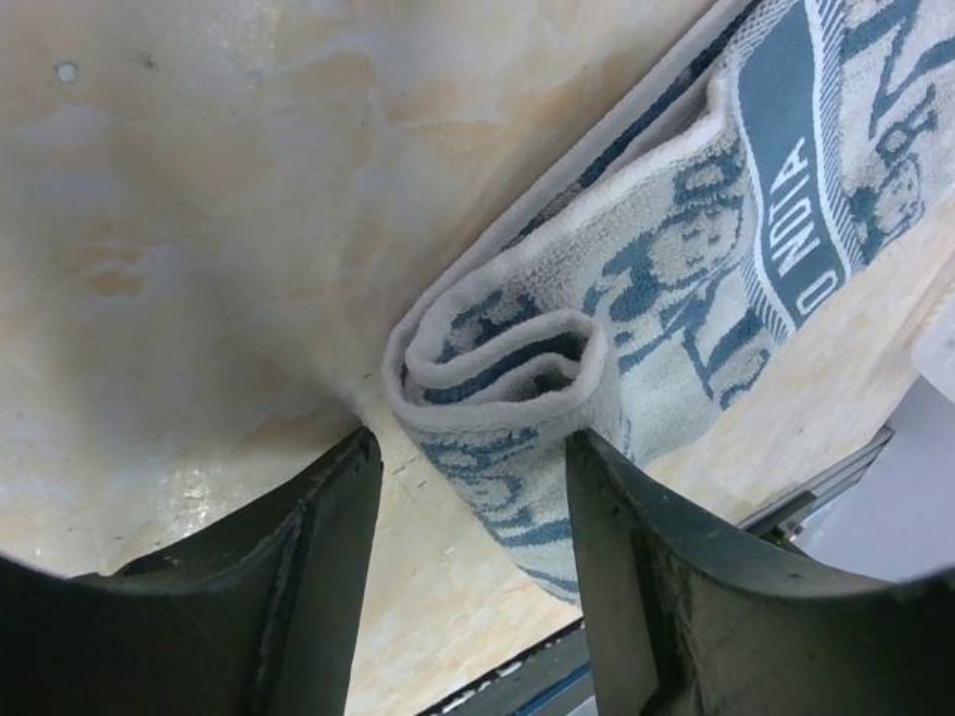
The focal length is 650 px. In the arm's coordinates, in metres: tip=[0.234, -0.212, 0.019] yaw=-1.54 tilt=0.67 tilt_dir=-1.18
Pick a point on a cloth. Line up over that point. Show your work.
Cloth: at (813, 115)
Going straight down, the gripper lands at: (467, 441)
Gap right in the image ≈ 0.110 m
Gap up in the image ≈ 0.056 m
Image right, in the arm's axes = (cos(yaw), sin(yaw)) = (cos(-1.54), sin(-1.54)) = (0.031, -1.000)
Image up, in the arm's axes = (-sin(yaw), cos(yaw)) = (1.000, 0.031)
Move = gap right × image right + gap up × image up = 0.110 × (0.031, -1.000) + 0.056 × (1.000, 0.031) = (0.059, -0.108) m
Goal = tip + move = (0.234, -0.212) + (0.059, -0.108) = (0.293, -0.320) m
Length of the move = √(0.059² + (-0.108)²) = 0.123 m
Lined up before the move (within 0.02 m)? 0.123 ≥ 0.02, so no
